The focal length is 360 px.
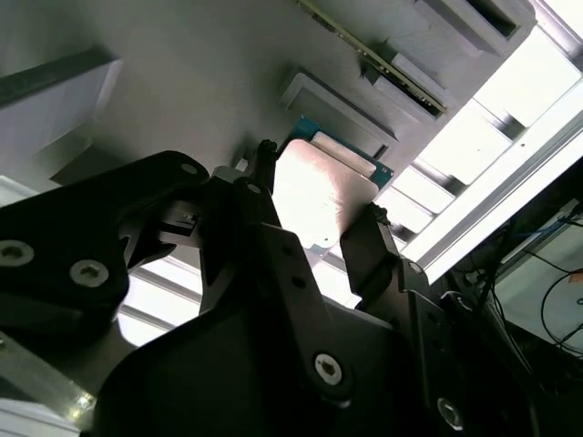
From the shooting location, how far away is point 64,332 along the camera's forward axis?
0.197 feet

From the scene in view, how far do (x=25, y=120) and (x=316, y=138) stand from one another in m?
0.10

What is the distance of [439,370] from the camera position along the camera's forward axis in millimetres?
75

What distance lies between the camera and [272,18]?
0.15 m

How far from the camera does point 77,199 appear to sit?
7.8 cm

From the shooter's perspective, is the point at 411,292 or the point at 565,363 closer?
the point at 411,292

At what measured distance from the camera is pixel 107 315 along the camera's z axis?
0.06 meters

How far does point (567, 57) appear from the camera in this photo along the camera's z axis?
163 millimetres

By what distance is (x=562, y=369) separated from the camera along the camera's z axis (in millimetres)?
1470

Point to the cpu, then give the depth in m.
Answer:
[318, 197], 0.145 m

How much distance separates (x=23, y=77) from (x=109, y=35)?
0.173ft

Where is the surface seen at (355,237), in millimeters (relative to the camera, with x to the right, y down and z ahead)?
(27, 8, 147)

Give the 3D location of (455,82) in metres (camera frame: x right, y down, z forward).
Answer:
(0.074, -0.061, 0.162)

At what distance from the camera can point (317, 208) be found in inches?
5.82

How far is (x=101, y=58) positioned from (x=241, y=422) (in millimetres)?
159

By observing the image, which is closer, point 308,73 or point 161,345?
point 161,345

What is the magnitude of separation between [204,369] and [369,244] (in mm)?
89

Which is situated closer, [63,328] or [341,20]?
[63,328]
